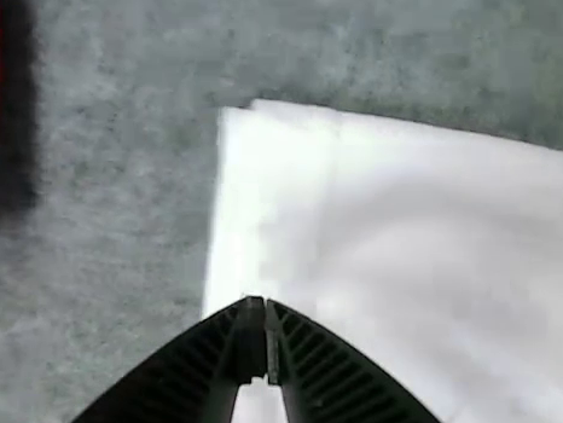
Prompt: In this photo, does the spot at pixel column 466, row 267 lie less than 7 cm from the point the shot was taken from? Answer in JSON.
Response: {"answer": false}

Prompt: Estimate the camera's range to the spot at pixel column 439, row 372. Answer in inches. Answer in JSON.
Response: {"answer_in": 5.9}

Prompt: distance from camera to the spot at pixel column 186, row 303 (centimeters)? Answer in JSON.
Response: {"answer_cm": 14.5}

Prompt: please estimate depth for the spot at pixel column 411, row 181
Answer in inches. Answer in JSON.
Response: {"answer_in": 5.4}

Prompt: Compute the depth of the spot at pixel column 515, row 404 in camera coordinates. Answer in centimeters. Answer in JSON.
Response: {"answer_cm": 15.3}

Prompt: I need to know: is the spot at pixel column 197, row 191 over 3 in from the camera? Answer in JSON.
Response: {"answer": true}

